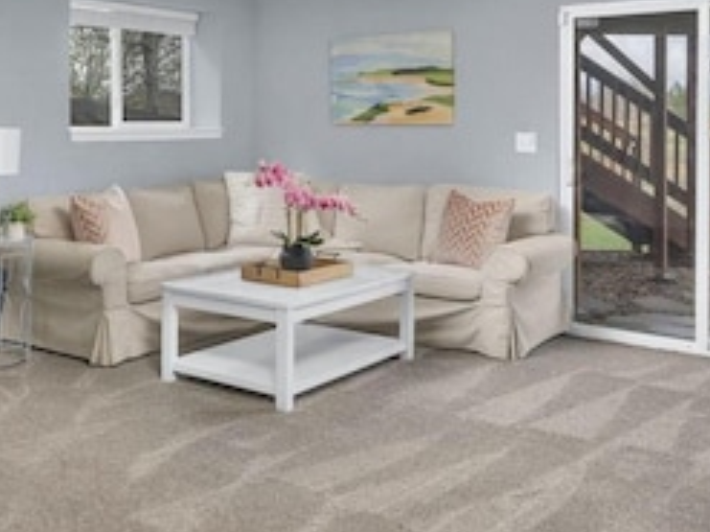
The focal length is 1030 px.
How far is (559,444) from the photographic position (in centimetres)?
428

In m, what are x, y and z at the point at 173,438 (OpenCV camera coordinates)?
(-0.74, 0.70, 4.12)

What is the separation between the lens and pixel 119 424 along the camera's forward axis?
4283 millimetres

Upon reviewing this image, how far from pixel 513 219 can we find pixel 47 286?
9.10 feet

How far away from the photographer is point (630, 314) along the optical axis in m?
6.47

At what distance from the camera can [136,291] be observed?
5446 millimetres

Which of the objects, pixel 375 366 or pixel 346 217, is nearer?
pixel 375 366

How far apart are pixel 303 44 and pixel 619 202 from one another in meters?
2.51

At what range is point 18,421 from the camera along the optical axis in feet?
14.0

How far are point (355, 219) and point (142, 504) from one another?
12.1ft

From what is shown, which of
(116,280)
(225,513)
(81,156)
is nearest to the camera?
(225,513)

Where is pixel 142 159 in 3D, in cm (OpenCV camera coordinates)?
(-143, -72, 676)

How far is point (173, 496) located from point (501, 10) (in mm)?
4208

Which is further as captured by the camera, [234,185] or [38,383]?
[234,185]

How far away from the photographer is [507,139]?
6.65 m

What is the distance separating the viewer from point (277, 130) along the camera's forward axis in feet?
25.0

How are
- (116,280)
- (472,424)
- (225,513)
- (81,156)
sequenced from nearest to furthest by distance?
1. (225,513)
2. (472,424)
3. (116,280)
4. (81,156)

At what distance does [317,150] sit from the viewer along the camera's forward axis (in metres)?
7.43

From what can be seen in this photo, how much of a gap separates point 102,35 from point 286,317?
3051mm

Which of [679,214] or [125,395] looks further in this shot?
[679,214]

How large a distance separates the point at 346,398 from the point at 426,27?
3033 millimetres

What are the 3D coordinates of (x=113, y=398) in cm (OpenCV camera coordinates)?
(-113, 62, 468)

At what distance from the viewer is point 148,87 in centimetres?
708
